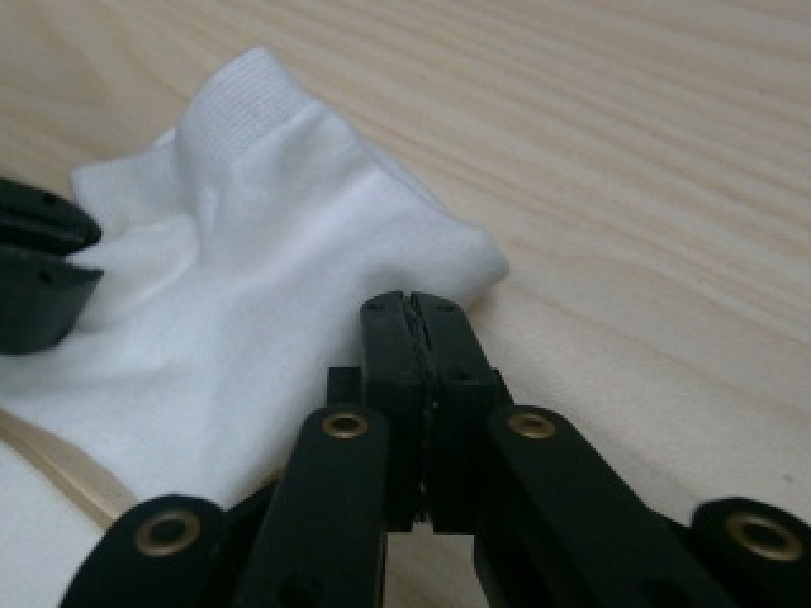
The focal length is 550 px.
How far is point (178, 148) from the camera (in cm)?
10.4
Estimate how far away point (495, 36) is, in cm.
15.4
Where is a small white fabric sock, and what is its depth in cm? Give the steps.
Position in the image: (267, 221)
Opposite edges: (49, 429), (377, 150)
Size in the image = sqrt((377 - 49)^2 + (429 - 150)^2) = 431 px
True size ≈ 8.0 cm
Distance from the camera = focal length * true size / size in the image = 550 * 8.0 / 431 = 10.2 cm
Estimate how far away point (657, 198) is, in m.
0.129
